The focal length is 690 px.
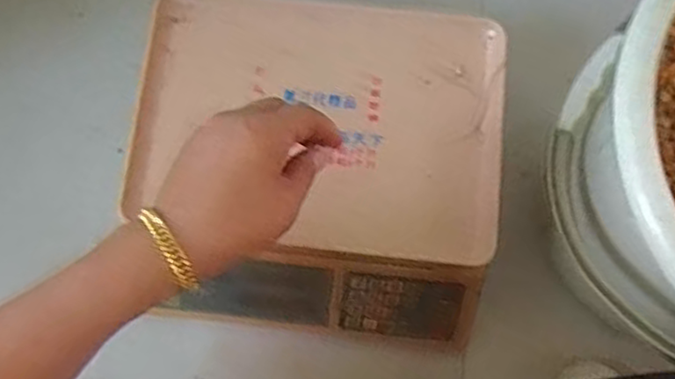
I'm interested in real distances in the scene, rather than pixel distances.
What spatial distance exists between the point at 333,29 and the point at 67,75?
327 millimetres

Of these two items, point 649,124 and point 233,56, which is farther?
point 233,56

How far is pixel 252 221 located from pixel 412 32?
35.3 centimetres

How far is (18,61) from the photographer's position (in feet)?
2.48

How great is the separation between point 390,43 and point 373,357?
31.3 centimetres

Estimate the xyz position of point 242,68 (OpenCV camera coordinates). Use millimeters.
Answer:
(-90, -114, 640)

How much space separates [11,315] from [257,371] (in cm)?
40.8

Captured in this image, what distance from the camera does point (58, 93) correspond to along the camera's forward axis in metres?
0.77

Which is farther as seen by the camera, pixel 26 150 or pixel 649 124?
pixel 26 150

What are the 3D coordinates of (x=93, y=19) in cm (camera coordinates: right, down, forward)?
(-27.9, -19.4, 76.6)

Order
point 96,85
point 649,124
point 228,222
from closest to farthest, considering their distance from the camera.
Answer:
point 228,222, point 649,124, point 96,85

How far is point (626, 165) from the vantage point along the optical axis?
1.405 feet

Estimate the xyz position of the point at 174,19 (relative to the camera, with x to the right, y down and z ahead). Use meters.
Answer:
(-0.154, -0.161, 0.639)

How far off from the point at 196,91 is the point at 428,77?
0.710 ft

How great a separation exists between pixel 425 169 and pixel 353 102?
0.09 meters

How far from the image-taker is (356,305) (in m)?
0.66

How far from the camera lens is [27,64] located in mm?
759

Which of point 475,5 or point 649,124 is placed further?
point 475,5

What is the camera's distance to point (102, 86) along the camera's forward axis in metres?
0.78

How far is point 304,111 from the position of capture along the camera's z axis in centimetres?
40.0

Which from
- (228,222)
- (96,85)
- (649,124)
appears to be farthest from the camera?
(96,85)

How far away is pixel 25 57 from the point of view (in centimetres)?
75.8

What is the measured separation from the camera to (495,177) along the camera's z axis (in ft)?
2.01
